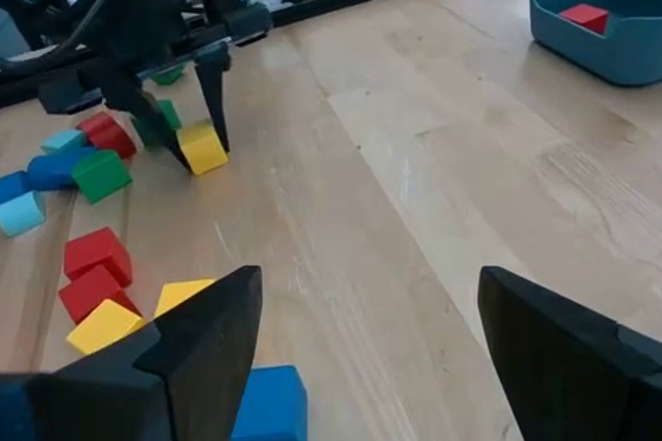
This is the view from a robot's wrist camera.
**Question:** how far r the fingers from the blue block at column 10, row 186
A) 38.2 inches
B) 9.6 inches
C) 15.2 inches
D) 24.1 inches
**Answer:** C)

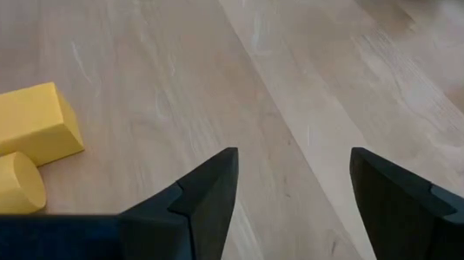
**Question:** how far r the fingers from the yellow block at column 33, row 127
A) 4.9 inches
B) 9.1 inches
C) 1.4 inches
D) 2.7 inches
**Answer:** A)

